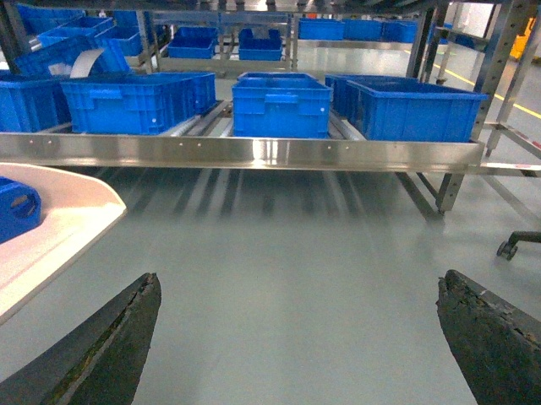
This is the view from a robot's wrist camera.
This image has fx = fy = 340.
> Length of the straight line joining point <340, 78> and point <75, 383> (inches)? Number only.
61.4
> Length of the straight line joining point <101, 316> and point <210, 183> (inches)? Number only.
61.2
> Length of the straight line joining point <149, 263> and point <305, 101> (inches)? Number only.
28.7
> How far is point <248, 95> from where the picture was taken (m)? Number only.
1.033
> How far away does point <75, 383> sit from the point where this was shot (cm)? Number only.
6.4
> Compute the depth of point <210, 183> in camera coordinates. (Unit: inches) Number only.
63.2
